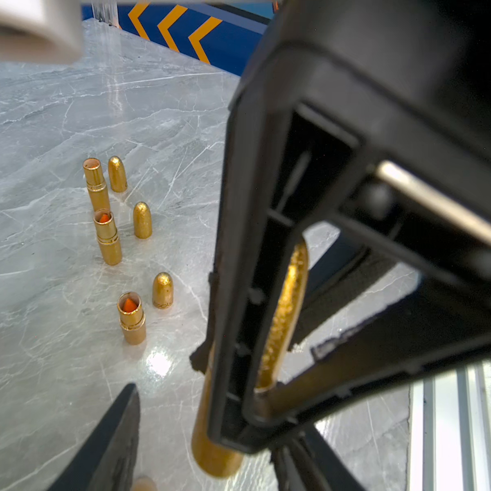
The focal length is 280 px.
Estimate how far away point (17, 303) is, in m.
0.240
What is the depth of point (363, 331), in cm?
6.8
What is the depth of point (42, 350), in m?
0.221
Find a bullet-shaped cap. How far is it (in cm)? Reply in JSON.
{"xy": [163, 283], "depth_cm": 22.9}
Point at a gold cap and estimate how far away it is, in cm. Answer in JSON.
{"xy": [142, 215], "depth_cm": 27.4}
